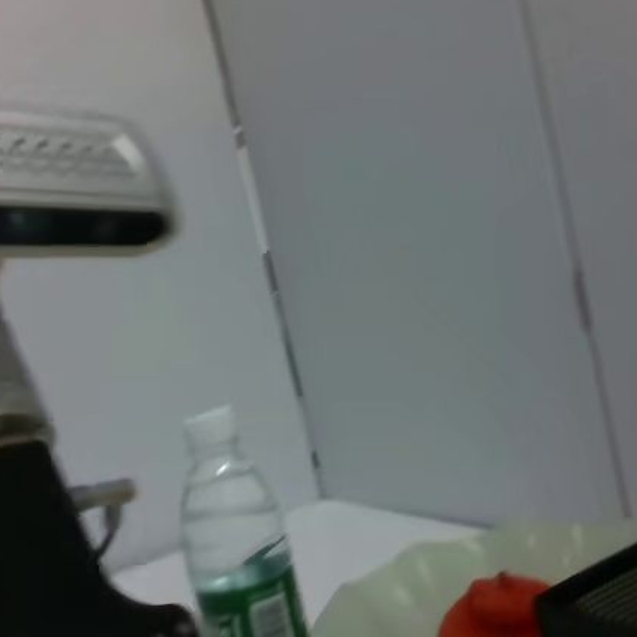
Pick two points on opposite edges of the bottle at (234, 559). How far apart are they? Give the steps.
Physical size: about 5.7 cm
Edge pixels: (189, 571), (287, 546)
Size in pixels = sqrt((287 - 189)^2 + (571 - 546)^2) = 101 px
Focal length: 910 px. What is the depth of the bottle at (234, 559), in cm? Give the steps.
Depth = focal length * physical size / size in pixels = 910 * 5.7 / 101 = 51.4 cm
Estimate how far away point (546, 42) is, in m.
0.605
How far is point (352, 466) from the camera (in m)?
0.934
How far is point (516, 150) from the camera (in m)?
0.647
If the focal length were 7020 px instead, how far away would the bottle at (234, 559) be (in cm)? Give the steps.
Depth = focal length * physical size / size in pixels = 7020 * 5.7 / 101 = 396.2 cm
